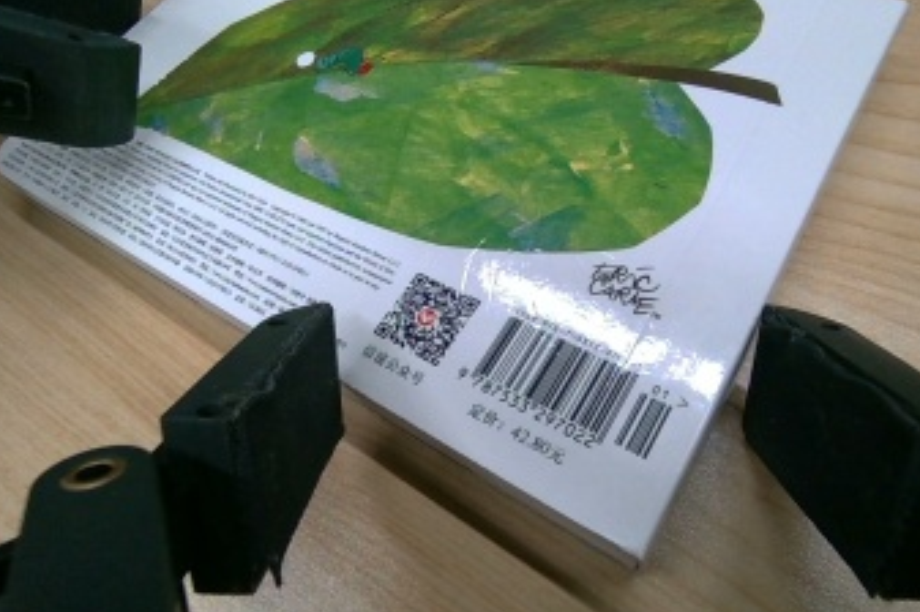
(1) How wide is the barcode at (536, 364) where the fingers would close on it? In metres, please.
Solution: 0.010 m
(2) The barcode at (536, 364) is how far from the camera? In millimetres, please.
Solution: 90 mm
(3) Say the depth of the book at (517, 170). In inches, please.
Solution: 4.2 in
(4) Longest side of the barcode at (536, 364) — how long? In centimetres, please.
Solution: 2.2 cm
